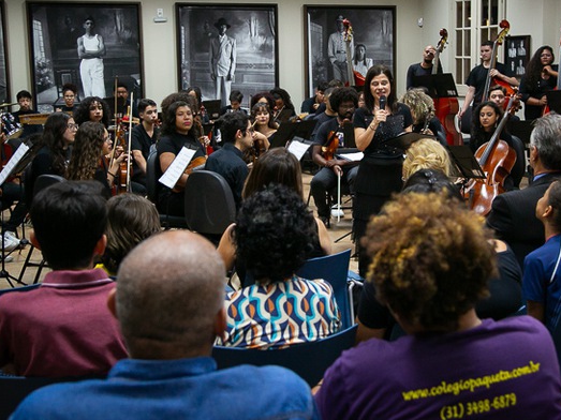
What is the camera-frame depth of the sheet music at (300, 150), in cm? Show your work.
Edge pixels: (310, 141), (297, 159)
Real size across the view ≈ 16.7 cm
Size in the image = √((310 − 297)² + (159 − 141)²) = 22 px
Focal length ≈ 730 px
Depth = focal length × real size / size in the image = 730 × 16.7 / 22 = 554.1 cm
